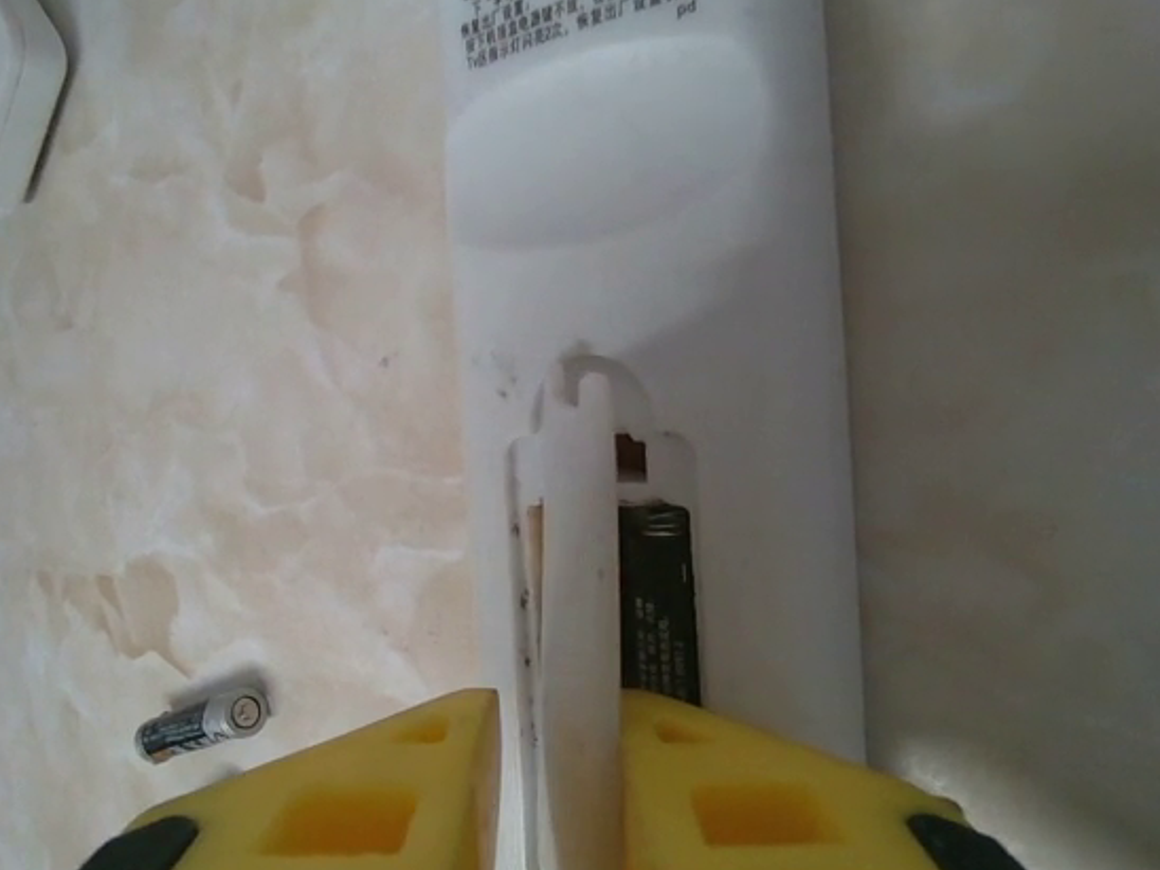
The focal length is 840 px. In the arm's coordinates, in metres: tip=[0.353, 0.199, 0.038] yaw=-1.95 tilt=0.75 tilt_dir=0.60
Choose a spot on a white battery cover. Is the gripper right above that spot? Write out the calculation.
White battery cover: at (576, 597)
Spot straight below the gripper: (556, 730)
Gap right in the picture ≈ 0.011 m
Gap up in the picture ≈ 0.019 m
Picture right, in the arm's axes = (cos(yaw), sin(yaw)) = (cos(-1.95), sin(-1.95)) = (-0.370, -0.929)
Picture up, in the arm's axes = (-sin(yaw), cos(yaw)) = (0.929, -0.370)
Move = gap right × picture right + gap up × picture up = 0.011 × (-0.370, -0.929) + 0.019 × (0.929, -0.370) = (0.014, -0.017) m
New position = tip + move = (0.353, 0.199) + (0.014, -0.017) = (0.367, 0.182) m
Distance to move = √(0.014² + (-0.017)²) = 0.022 m
Lined up (within 0.02 m)? 0.022 ≥ 0.02, so no
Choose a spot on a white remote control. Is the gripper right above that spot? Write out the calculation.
White remote control: at (638, 219)
Spot straight below the gripper: (556, 730)
Gap right in the picture ≈ 0.007 m
Gap up in the picture ≈ 0.056 m
Picture right, in the arm's axes = (cos(yaw), sin(yaw)) = (cos(-1.95), sin(-1.95)) = (-0.370, -0.929)
Picture up, in the arm's axes = (-sin(yaw), cos(yaw)) = (0.929, -0.370)
Move = gap right × picture right + gap up × picture up = 0.007 × (-0.370, -0.929) + 0.056 × (0.929, -0.370) = (0.049, -0.027) m
New position = tip + move = (0.353, 0.199) + (0.049, -0.027) = (0.402, 0.172) m
Distance to move = √(0.049² + (-0.027)²) = 0.056 m
Lined up (within 0.02 m)? 0.056 ≥ 0.02, so no
